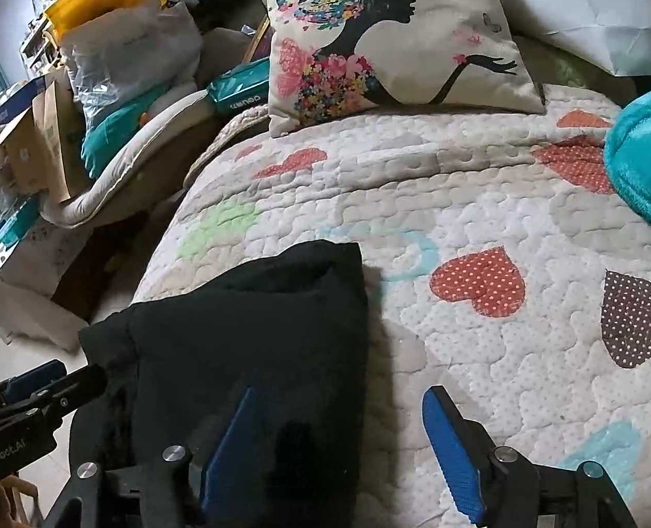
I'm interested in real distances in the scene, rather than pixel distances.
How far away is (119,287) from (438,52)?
1.19 metres

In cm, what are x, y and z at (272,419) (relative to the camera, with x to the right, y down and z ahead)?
(-2.4, 6.8, 12.8)

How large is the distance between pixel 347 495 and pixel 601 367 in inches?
6.10

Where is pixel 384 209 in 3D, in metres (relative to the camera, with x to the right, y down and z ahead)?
(0.049, -0.047, 0.264)

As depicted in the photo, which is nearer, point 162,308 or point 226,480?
point 226,480

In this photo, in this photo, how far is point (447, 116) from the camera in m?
0.34

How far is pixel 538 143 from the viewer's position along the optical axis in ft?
0.78

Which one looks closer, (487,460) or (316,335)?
(487,460)

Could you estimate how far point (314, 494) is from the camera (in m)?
0.11

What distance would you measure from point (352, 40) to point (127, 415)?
43.5 cm

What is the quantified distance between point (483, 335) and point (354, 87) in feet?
1.09

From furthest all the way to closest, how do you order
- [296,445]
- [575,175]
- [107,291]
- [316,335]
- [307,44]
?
[107,291] > [307,44] > [575,175] > [316,335] > [296,445]

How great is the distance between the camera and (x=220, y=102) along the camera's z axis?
50.4cm

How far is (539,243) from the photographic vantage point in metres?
0.19

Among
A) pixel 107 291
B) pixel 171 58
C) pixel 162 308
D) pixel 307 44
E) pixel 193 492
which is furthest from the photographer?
pixel 107 291

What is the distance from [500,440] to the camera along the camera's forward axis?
0.12 m

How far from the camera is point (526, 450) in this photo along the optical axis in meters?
0.11

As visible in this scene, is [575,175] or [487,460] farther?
[575,175]

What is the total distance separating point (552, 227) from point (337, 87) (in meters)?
0.30

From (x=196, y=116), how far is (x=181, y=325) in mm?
480

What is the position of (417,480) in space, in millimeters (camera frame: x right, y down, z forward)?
(44, 103, 123)

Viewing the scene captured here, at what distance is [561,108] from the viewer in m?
0.29

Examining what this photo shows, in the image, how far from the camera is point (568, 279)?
0.17m
